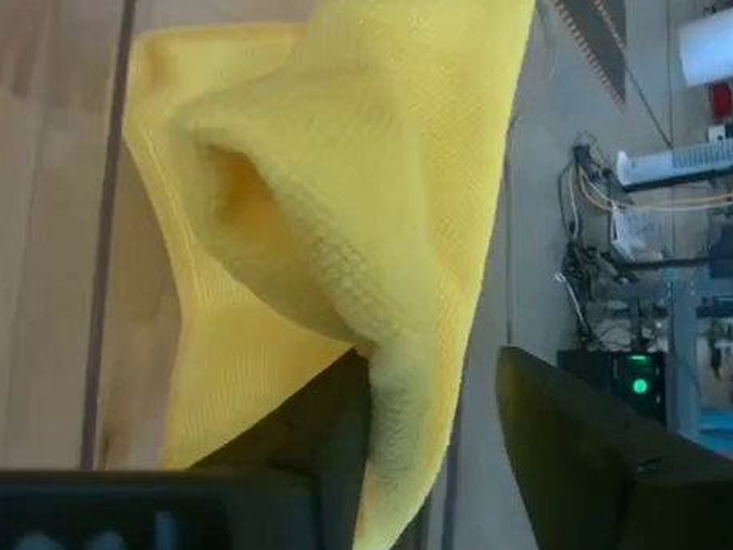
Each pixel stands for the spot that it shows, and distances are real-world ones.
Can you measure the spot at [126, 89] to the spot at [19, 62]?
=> Somewhere around 3.2 cm.
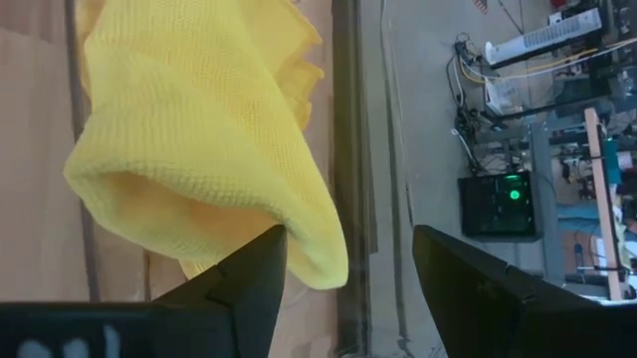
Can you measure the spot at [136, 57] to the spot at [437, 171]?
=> Somewhere around 230.1 cm.
